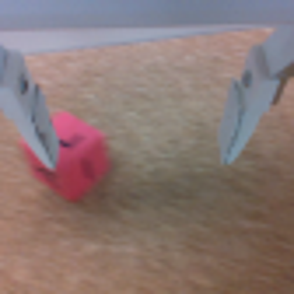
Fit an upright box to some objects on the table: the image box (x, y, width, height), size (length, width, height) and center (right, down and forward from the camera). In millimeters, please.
- red cube: [21, 112, 87, 88]; [36, 35, 37]; [-49, 7, 227] mm

